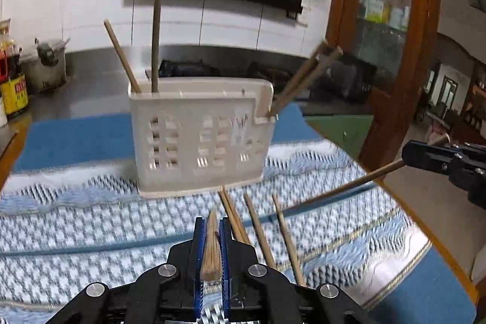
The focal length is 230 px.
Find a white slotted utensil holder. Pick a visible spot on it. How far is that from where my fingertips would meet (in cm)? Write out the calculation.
Where the fingertips would meet: at (212, 226), depth ≈ 13.1 cm
White slotted utensil holder: at (199, 137), depth ≈ 27.7 cm
Ahead = object depth − fingertip depth = 27.7 − 13.1 = 14.6 cm
Right of the fingertips ≈ -1.6 cm
Down from the fingertips ≈ -6.9 cm
Straight-line distance = √(ahead² + right² + down²) = √(14.6² + (-1.6)² + (-6.9)²) = 16.2 cm
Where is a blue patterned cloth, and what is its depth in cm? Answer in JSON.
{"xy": [78, 224], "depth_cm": 25.1}
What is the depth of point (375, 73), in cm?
91.8
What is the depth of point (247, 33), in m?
1.079
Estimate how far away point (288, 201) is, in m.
0.327
